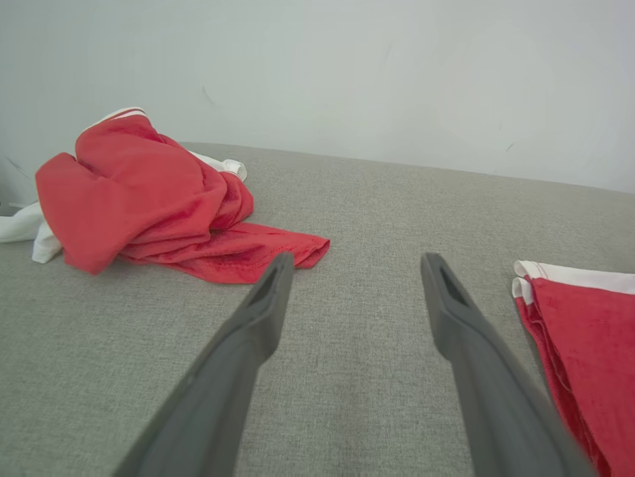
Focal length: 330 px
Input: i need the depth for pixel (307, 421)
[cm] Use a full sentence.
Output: In camera coordinates, pixel (307, 421) has a depth of 18.1 centimetres.
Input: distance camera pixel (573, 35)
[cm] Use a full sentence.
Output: The depth of pixel (573, 35) is 45.6 centimetres.
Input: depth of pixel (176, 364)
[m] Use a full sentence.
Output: From where the picture was taken, pixel (176, 364) is about 0.203 metres away.
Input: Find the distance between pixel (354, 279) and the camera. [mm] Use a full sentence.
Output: Pixel (354, 279) lies at roughly 248 millimetres from the camera.
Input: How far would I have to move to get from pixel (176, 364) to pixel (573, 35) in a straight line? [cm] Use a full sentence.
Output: Pixel (573, 35) lies at a distance from pixel (176, 364) of about 68.4 centimetres.
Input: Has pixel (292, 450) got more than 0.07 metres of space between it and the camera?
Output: yes
